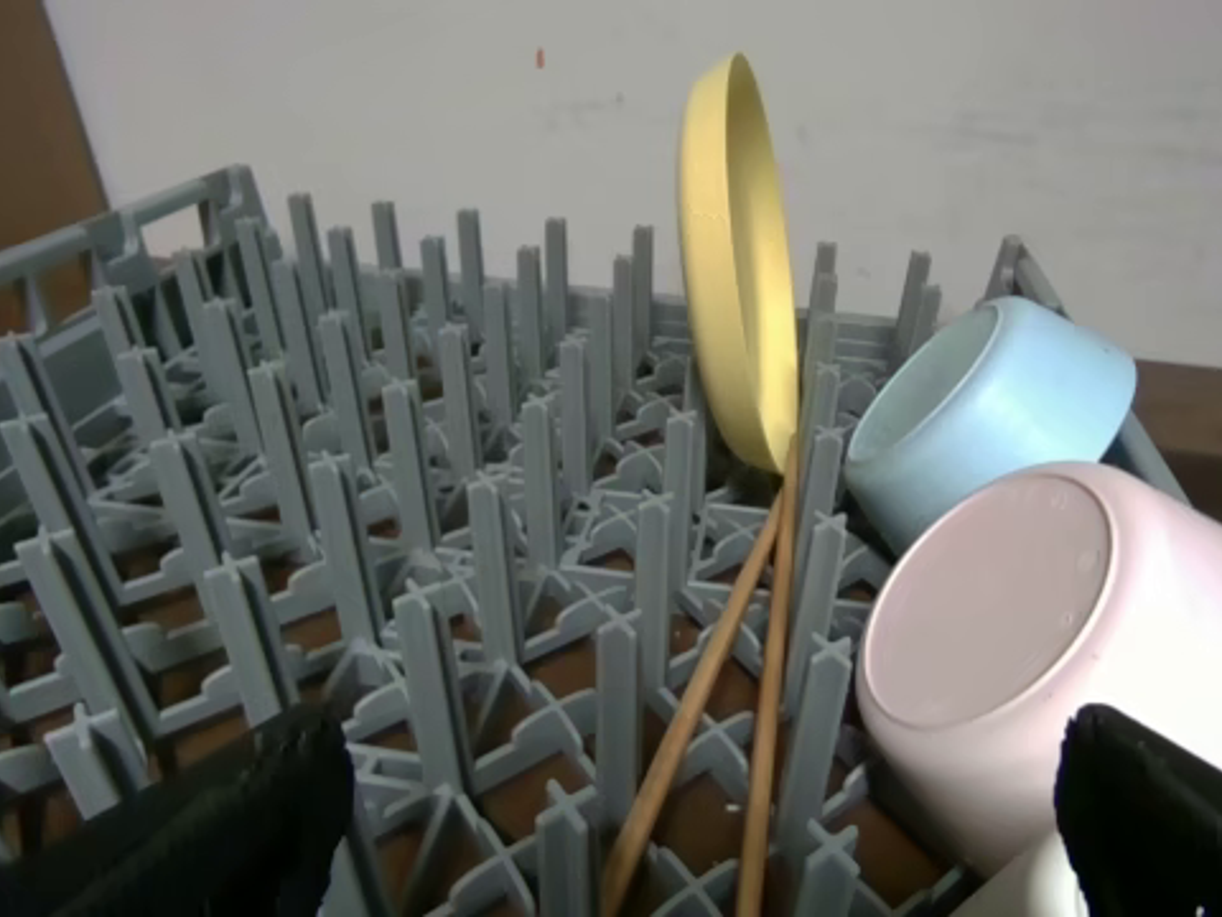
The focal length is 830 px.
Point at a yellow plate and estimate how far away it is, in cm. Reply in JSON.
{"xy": [729, 194], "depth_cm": 29.3}
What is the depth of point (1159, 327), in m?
0.574
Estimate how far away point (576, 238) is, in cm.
59.7
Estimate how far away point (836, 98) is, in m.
0.527
